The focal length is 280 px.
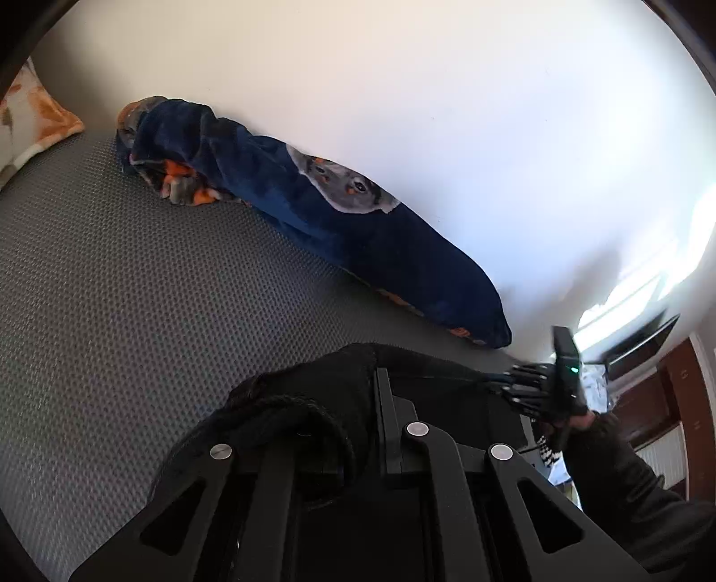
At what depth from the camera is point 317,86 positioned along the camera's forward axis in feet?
0.743

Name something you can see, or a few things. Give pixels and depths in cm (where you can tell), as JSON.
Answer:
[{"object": "rolled dark blue blanket", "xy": [313, 215], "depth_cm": 24.5}, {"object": "white wall", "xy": [447, 112], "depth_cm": 25.8}, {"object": "floral pillow", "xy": [31, 121]}]

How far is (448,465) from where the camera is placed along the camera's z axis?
6.0cm

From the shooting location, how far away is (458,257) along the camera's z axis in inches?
13.44

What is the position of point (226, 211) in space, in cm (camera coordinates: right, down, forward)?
(-12.9, -9.0, 24.0)

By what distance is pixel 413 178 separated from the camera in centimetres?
32.5

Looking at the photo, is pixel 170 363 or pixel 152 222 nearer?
pixel 170 363

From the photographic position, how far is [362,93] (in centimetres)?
23.8

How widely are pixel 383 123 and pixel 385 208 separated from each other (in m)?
0.113

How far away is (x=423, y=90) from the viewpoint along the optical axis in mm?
237

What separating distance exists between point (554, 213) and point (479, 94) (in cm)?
26.5

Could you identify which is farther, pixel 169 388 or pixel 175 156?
pixel 175 156

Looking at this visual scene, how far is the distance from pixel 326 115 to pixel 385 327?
0.846 feet

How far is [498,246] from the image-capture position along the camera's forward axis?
42.9 cm

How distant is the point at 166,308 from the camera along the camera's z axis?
163mm

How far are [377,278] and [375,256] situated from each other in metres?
0.036

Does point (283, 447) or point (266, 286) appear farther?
point (266, 286)

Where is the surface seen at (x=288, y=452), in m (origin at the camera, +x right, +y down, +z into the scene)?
(-0.019, 0.041, 0.066)
